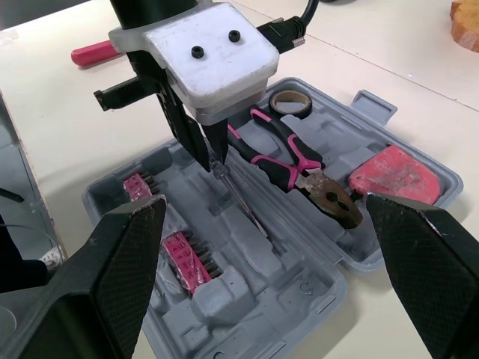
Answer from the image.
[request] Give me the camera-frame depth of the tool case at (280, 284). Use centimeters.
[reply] 19.6 centimetres.
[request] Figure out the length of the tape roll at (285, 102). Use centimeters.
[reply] 4.2 centimetres.
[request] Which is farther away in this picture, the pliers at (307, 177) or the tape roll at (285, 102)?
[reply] The tape roll.
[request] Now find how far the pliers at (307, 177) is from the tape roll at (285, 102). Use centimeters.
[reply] 10.6 centimetres.
